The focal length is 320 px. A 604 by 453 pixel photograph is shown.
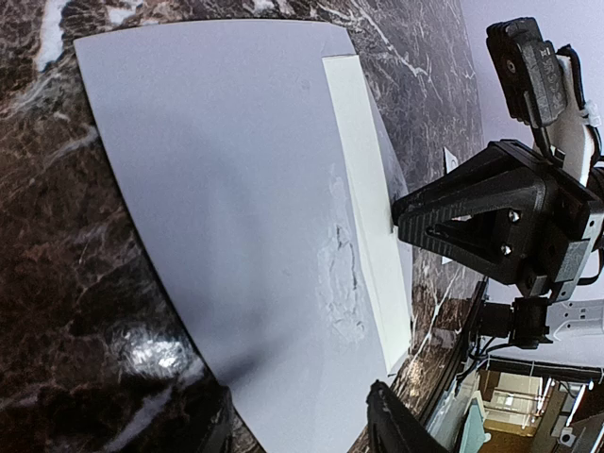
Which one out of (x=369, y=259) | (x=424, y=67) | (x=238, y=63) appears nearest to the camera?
(x=238, y=63)

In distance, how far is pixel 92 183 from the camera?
0.06m

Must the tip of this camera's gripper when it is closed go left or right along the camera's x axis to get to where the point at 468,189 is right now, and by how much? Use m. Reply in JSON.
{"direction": "right", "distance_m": 0.088}

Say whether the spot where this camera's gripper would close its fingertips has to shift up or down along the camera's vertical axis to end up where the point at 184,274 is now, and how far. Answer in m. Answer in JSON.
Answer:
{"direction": "up", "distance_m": 0.042}

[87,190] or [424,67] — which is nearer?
[87,190]

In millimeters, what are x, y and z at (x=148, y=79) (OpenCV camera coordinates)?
(-37, -38, 71)

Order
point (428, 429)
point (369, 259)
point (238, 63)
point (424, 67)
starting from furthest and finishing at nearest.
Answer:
point (428, 429) > point (424, 67) > point (369, 259) > point (238, 63)

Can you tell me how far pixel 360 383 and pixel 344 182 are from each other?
10.9 centimetres

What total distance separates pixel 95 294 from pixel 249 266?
4.8cm

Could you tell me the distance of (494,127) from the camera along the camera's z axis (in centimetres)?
56.2

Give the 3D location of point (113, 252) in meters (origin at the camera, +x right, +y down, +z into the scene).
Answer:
(-0.042, 0.006, 0.068)

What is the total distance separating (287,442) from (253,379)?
4.4 cm

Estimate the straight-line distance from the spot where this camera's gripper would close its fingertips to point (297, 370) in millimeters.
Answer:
27

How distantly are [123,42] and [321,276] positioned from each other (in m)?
0.11

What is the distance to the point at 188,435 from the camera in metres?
0.06

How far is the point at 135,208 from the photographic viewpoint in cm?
7.1

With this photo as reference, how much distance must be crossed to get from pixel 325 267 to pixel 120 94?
9.7 cm

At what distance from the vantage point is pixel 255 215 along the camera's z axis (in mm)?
101

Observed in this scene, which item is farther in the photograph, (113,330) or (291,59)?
(291,59)

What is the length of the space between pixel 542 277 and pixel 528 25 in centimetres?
12.9

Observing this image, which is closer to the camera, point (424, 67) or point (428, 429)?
point (424, 67)

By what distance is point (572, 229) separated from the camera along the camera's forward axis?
12.0 centimetres

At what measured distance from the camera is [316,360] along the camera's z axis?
129 millimetres

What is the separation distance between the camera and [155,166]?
0.07m

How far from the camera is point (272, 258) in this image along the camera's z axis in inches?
4.23

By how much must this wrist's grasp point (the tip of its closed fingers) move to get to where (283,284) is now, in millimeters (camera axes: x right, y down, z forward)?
(-6, -34, 20)

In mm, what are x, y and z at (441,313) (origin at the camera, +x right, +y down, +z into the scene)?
(151, 88, 301)
